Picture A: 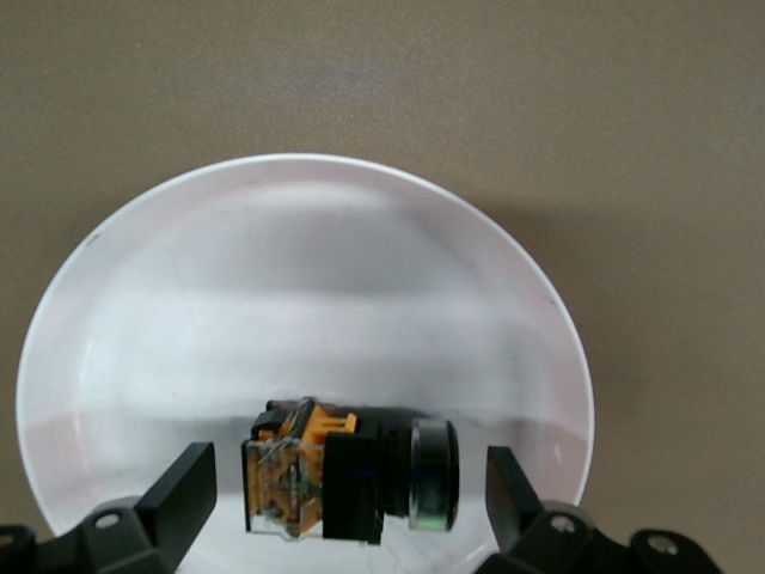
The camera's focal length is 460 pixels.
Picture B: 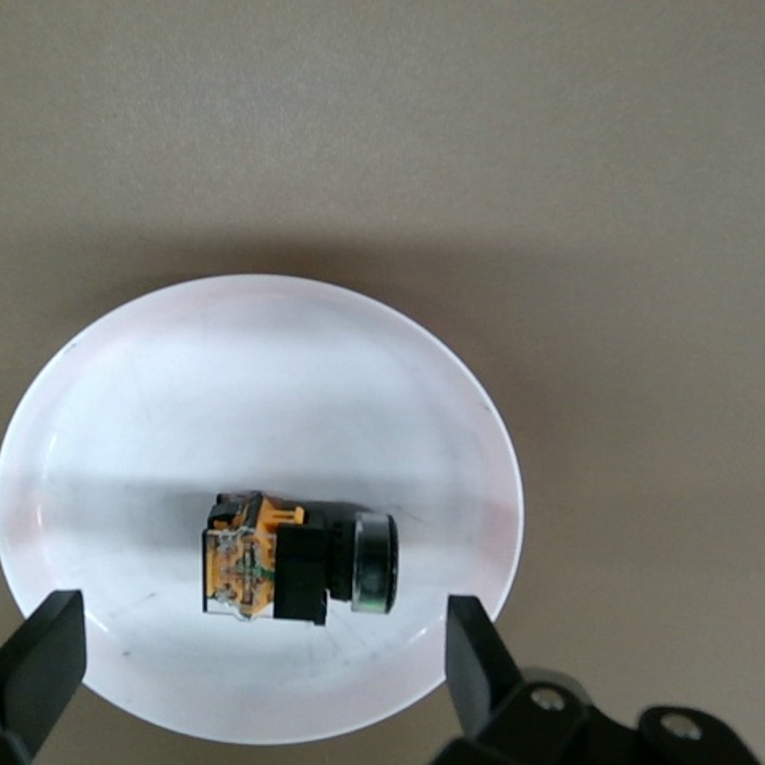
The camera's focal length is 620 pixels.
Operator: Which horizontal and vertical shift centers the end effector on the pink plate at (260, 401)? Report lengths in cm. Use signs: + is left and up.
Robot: [0.7, 4.7]
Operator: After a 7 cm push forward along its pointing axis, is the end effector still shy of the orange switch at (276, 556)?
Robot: Nope
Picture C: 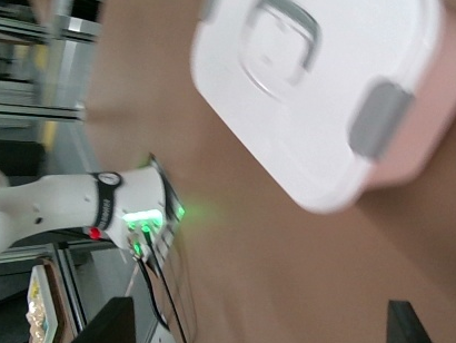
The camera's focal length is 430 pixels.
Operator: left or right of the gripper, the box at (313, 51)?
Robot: right
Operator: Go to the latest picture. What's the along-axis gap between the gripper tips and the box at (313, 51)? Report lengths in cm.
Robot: 26.2
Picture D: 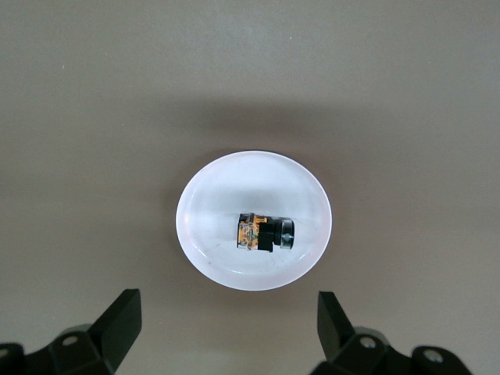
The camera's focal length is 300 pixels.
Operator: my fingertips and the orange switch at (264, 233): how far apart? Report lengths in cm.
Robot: 18.8
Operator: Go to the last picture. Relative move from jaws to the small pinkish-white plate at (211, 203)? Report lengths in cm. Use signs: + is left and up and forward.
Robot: [3.6, 1.8, 20.8]
